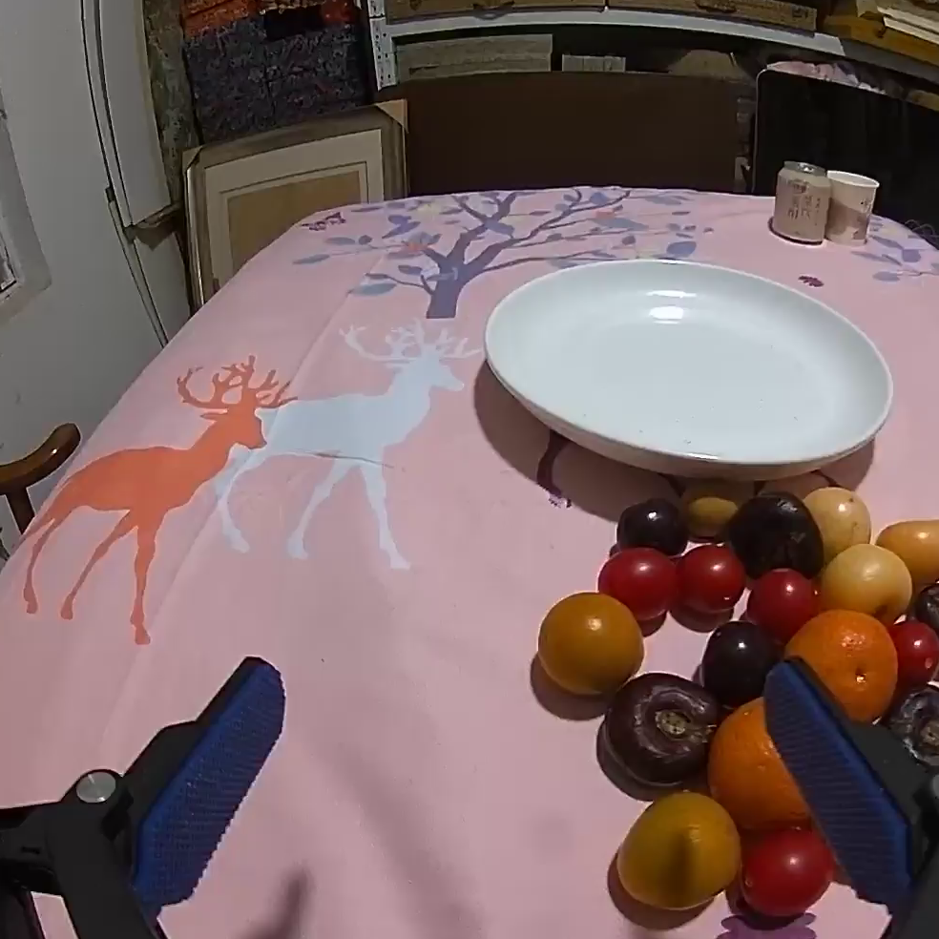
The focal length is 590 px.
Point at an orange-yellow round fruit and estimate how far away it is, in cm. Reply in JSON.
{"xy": [591, 636], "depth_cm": 20.0}
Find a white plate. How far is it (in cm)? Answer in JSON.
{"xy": [665, 365], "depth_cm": 36.9}
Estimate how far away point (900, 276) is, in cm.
51.8
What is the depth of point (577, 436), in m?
0.280
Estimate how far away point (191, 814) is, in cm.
6.8
